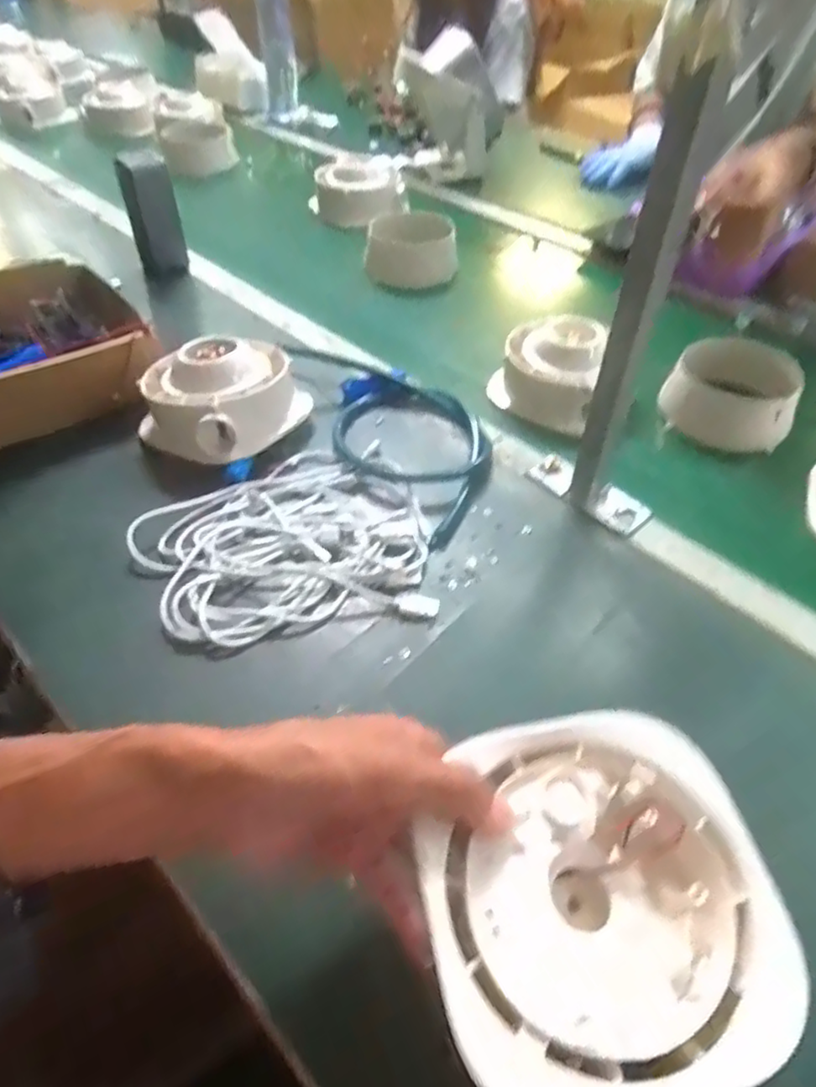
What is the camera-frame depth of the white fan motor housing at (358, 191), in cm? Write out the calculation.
Edges: (314, 191), (403, 191)
Real size across the line of sight ≈ 14.0 cm
Size in pixels = 403 − 314 = 89 px
Focal length ≈ 660 px
Depth = focal length × real size / size in pixels = 660 × 14.0 / 89 = 103.8 cm
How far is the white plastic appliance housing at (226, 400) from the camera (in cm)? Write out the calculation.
Edges: (143, 399), (313, 399)
Real size across the line of sight ≈ 15.5 cm
Size in pixels = 313 − 143 = 170 px
Depth = focal length × real size / size in pixels = 660 × 15.5 / 170 = 60.2 cm
